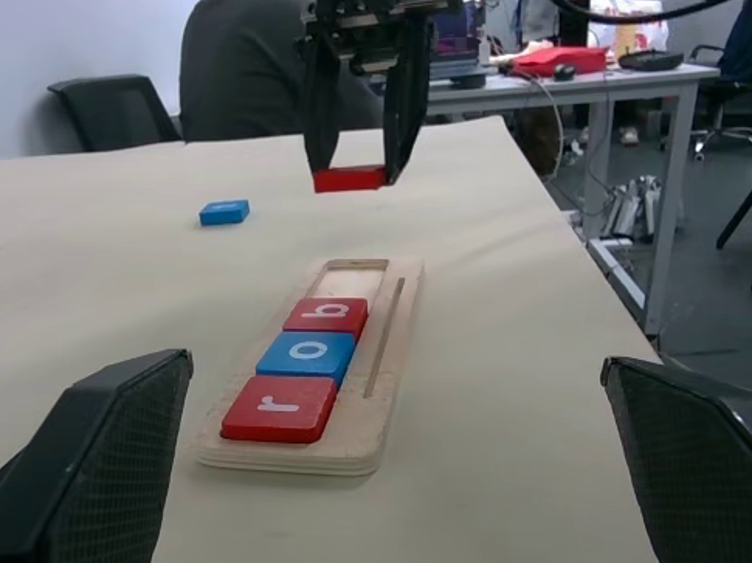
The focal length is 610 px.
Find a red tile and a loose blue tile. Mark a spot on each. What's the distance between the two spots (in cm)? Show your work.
Red tile: pixel (348, 177), depth ≈ 32.7 cm
Loose blue tile: pixel (225, 213), depth ≈ 43.0 cm
Offset in the image plane ≈ 8.7 cm
Depth offset = 43.0 - 32.7 = 10.3 cm
Straight-line distance = sqrt(offset in the image plane^2 + depth offset^2) = sqrt(8.7^2 + 10.3^2) = 13.5 cm
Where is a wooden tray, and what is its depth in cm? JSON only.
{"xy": [386, 380], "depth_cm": 20.9}
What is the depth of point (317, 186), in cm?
33.4
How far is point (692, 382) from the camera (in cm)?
8.0
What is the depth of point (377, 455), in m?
0.18
